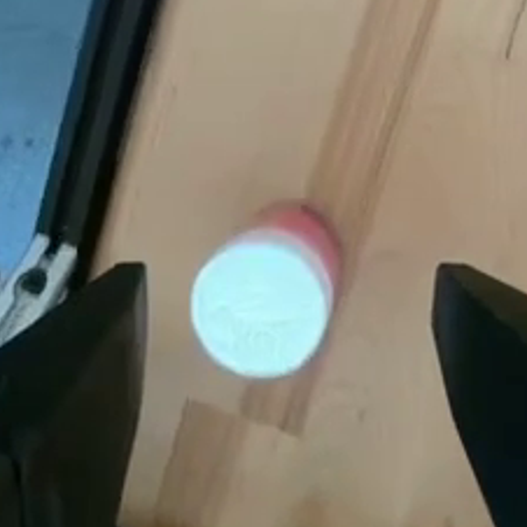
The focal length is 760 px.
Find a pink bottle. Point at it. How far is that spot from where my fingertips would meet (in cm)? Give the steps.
Where the fingertips would meet: at (296, 296), depth ≈ 10.9 cm
Pink bottle: at (262, 308), depth ≈ 21.0 cm
Ahead = object depth - fingertip depth = 21.0 - 10.9 = 10.1 cm
Right of the fingertips ≈ 0.0 cm
Down from the fingertips ≈ 2.1 cm
Distance = sqrt(ahead^2 + right^2 + down^2) = sqrt(10.1^2 + 0.0^2 + 2.1^2) = 10.3 cm
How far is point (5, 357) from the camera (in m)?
0.074
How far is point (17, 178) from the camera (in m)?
1.185
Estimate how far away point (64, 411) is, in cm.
6.5
